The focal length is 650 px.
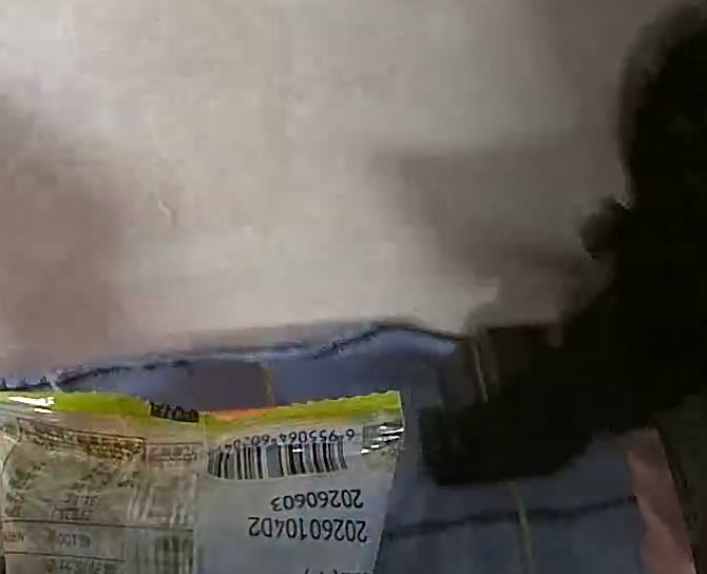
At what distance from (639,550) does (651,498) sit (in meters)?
0.037

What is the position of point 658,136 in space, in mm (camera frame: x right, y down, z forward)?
(124, -63, 235)

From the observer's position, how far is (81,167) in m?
0.312

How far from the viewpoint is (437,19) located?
11.12 inches

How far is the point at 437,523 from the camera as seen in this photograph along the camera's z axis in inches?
15.15

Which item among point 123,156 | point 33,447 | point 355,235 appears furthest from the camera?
point 355,235

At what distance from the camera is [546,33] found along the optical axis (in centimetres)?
29.2

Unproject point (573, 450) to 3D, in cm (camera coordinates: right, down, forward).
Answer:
(13.6, 9.1, 36.9)

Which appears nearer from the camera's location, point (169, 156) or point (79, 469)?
point (79, 469)

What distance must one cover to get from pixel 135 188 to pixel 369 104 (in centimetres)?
13.0

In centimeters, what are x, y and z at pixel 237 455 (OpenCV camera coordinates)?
(-1.8, 2.6, 9.7)

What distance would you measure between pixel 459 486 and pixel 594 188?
20.2 cm

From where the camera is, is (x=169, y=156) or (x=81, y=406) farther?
(x=169, y=156)

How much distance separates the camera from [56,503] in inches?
3.45

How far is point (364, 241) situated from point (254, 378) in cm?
12.5

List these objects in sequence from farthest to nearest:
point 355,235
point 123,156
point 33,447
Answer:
point 355,235 > point 123,156 > point 33,447

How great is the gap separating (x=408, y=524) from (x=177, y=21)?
1.016ft

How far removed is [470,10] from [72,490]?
269 millimetres

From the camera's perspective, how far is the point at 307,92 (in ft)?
0.998

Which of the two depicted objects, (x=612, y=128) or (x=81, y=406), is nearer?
(x=81, y=406)

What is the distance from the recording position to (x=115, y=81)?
281 millimetres

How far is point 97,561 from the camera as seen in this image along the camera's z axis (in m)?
0.087

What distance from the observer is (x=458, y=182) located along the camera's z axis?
14.01 inches
